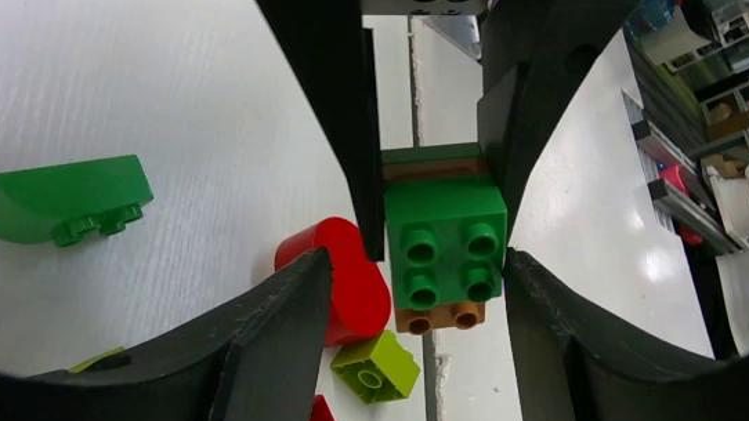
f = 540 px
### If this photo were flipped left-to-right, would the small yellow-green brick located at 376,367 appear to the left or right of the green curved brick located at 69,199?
Left

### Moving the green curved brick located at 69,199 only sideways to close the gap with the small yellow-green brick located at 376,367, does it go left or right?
Right

